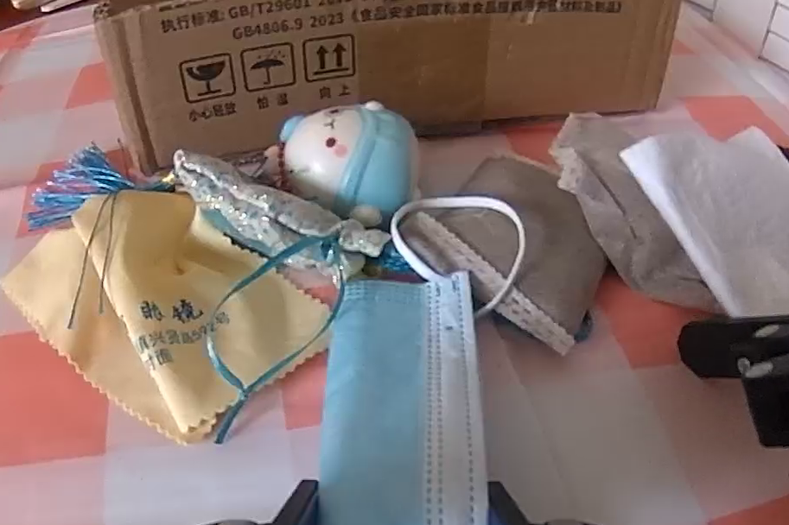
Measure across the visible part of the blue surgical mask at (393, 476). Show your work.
Physical span ~ 3.8 cm
Opposite edges: (319, 481), (486, 472)
Span in pixels = sqrt((486 - 319)**2 + (481 - 472)**2) = 167 px
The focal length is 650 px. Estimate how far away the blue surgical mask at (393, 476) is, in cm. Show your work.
Depth = focal length * physical span / span in pixels = 650 * 3.8 / 167 = 14.8 cm
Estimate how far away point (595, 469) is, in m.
0.175
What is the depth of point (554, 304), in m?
0.201
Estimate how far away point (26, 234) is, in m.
0.238
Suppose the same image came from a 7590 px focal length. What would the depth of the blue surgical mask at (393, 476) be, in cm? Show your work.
Depth = focal length * physical span / span in pixels = 7590 * 3.8 / 167 = 172.7 cm
